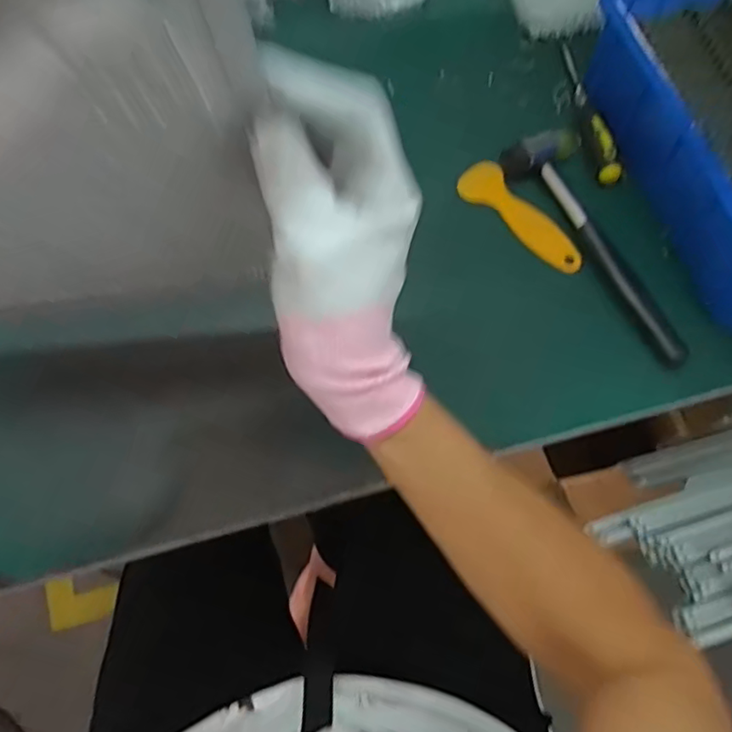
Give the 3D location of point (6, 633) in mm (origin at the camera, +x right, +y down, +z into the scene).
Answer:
(-643, 479, 1051)

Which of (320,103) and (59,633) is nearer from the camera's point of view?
(320,103)

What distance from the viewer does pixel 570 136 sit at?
1.648 feet

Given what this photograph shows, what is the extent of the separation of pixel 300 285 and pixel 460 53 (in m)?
0.418

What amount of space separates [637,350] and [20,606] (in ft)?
3.715

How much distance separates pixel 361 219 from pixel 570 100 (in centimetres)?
39.3

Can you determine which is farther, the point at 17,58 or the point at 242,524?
the point at 242,524

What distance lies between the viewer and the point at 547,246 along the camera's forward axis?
0.493 metres

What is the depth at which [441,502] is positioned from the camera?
296 millimetres

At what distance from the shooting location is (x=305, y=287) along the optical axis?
240 mm

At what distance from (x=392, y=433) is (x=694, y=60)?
1.401 ft

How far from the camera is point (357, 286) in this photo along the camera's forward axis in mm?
243

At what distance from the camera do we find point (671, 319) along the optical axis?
0.469 m

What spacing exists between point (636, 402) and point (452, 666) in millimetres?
255

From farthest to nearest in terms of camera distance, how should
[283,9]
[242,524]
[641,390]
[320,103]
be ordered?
[283,9] → [641,390] → [242,524] → [320,103]

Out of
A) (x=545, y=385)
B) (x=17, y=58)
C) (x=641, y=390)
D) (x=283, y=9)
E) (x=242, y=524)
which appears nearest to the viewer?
(x=17, y=58)

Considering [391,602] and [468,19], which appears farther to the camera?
[468,19]

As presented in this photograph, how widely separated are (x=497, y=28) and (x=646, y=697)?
1.815 ft

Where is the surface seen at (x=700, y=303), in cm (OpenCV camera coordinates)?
(25.9, -4.8, 46.3)

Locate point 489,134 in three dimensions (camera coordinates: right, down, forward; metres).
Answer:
(0.110, -0.206, 0.533)

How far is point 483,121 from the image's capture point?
0.537m

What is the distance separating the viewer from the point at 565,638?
30.0cm

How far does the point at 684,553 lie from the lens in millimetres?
550
